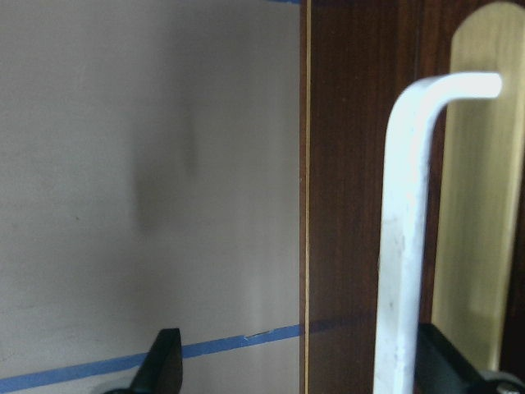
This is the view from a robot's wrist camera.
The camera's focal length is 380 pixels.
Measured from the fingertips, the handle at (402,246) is 7 centimeters away.
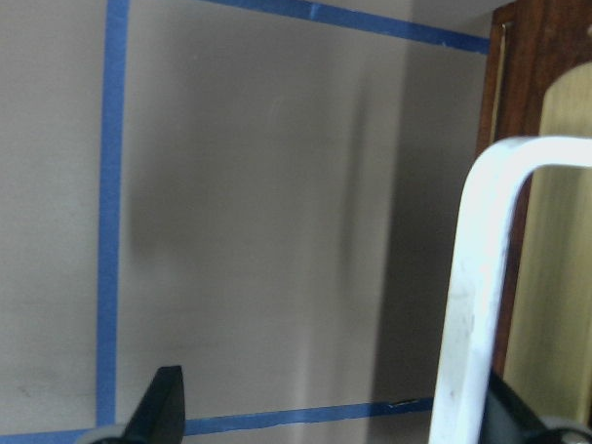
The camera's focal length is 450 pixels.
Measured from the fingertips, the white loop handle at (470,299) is 6 centimeters away.
